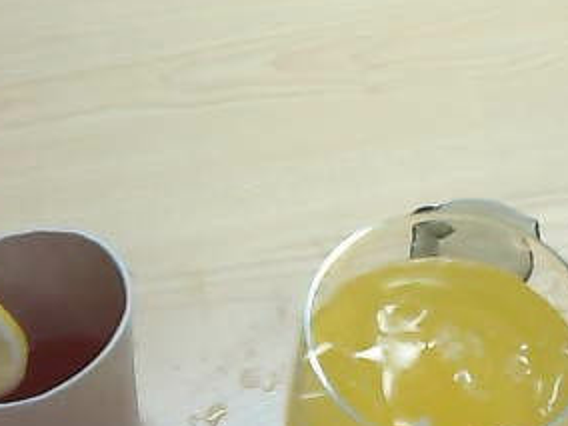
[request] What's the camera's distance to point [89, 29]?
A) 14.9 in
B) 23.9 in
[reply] B
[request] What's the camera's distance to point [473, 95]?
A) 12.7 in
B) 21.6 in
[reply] B
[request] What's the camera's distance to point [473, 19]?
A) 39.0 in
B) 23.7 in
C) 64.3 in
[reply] B
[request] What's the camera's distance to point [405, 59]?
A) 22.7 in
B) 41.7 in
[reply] A
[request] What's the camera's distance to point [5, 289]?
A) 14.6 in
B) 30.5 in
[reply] A
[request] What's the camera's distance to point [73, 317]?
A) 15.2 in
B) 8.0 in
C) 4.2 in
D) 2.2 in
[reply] A
